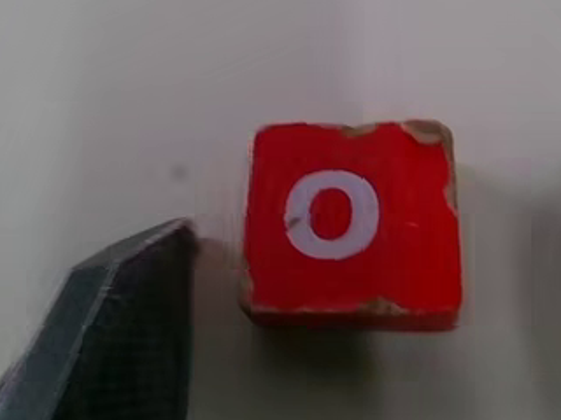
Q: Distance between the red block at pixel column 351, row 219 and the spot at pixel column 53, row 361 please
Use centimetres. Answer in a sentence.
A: The vector from the red block at pixel column 351, row 219 to the spot at pixel column 53, row 361 has a length of 4.5 cm.
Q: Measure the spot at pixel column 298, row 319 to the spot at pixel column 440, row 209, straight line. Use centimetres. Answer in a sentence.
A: The spot at pixel column 298, row 319 and the spot at pixel column 440, row 209 are 2.5 cm apart.
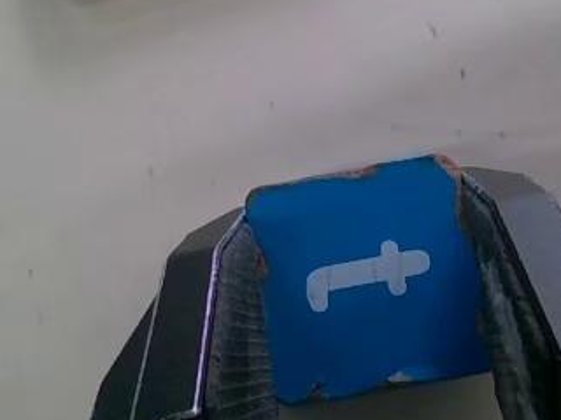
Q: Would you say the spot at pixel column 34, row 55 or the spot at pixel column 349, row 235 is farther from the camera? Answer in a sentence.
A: As for the spot at pixel column 34, row 55 and the spot at pixel column 349, row 235, the farther away is the spot at pixel column 34, row 55.
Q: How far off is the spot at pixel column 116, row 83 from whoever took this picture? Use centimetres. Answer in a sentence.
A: The z-distance from the camera to the spot at pixel column 116, row 83 is 12.5 cm.
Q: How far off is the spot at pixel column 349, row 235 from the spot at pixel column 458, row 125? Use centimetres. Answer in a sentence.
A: From the spot at pixel column 458, row 125 to the spot at pixel column 349, row 235 it is 3.3 cm.
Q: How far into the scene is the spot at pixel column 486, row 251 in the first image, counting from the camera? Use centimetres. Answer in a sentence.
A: The distance from the camera to the spot at pixel column 486, row 251 in the first image is 10.7 cm.
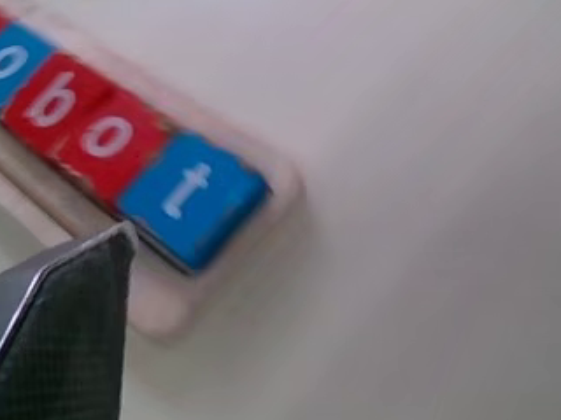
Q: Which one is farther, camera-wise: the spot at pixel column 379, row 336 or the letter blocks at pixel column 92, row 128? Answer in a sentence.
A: Comparing the letter blocks at pixel column 92, row 128 and the spot at pixel column 379, row 336, the more distant object is the letter blocks at pixel column 92, row 128.
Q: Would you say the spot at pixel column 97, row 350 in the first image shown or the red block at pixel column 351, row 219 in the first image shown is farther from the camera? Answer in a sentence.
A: Of the pair the spot at pixel column 97, row 350 in the first image shown and the red block at pixel column 351, row 219 in the first image shown, the one farther out is the red block at pixel column 351, row 219 in the first image shown.
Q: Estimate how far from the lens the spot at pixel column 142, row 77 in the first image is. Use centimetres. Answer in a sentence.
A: Looking through the camera, the spot at pixel column 142, row 77 in the first image is about 12.4 cm away.
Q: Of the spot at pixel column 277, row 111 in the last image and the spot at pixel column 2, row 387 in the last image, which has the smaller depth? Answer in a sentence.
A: Measured from the camera, the closer of the spot at pixel column 277, row 111 in the last image and the spot at pixel column 2, row 387 in the last image is the spot at pixel column 2, row 387 in the last image.
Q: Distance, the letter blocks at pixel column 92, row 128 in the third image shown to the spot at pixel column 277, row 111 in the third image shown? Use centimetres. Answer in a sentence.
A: As the crow flies, the letter blocks at pixel column 92, row 128 in the third image shown to the spot at pixel column 277, row 111 in the third image shown is 5.2 cm.
